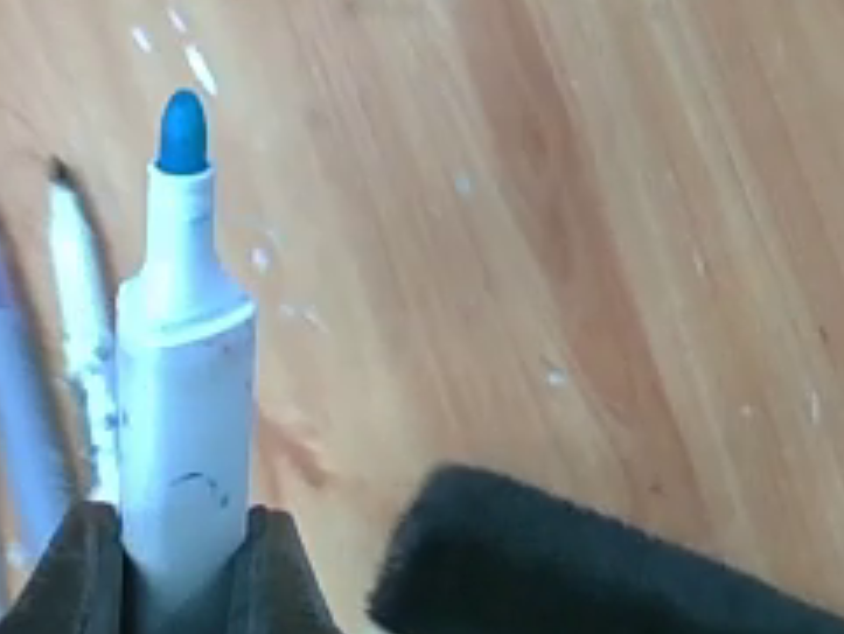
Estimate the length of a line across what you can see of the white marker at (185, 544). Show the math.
Physical span ≈ 1.1 cm
Edges: (124, 544), (239, 544)
Span in pixels = 239 − 124 = 115 px
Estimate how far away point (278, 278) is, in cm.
25.8
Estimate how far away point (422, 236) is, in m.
0.25
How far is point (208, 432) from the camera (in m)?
0.12
